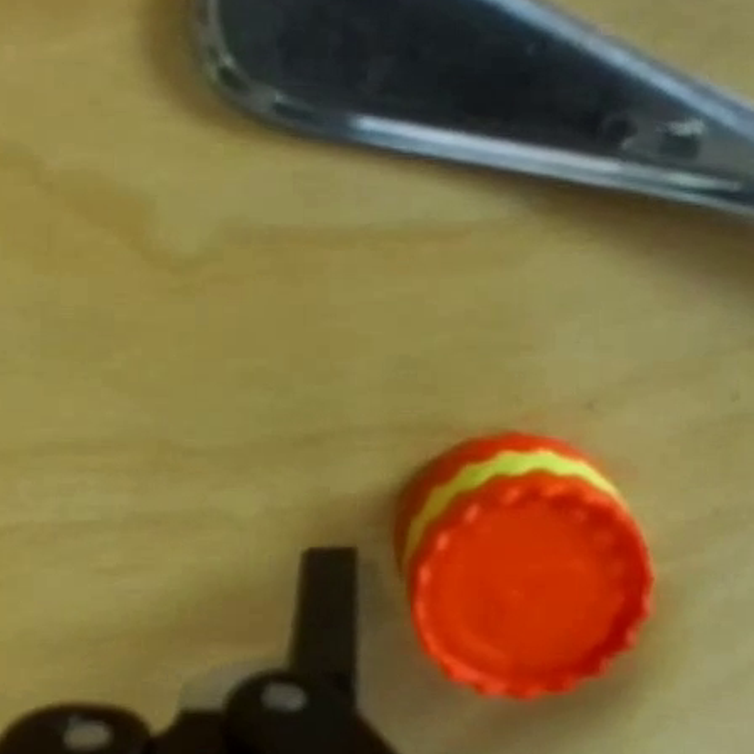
Q: Pulling a blind down over this picture from the top, which disappears first: the yellow chip at (536, 467) or the red chip at (536, 588)?
(A) the red chip
(B) the yellow chip
A: B
Q: Measuring x from the photo's centre, increasing to the left, is the yellow chip at (536, 467)'s horizontal error negative or positive?
(A) positive
(B) negative
A: B
Q: If the items were numbered upward starting from the bottom of the picture, which of the red chip at (536, 588) or the yellow chip at (536, 467) gets the larger number?
(A) the red chip
(B) the yellow chip
A: B
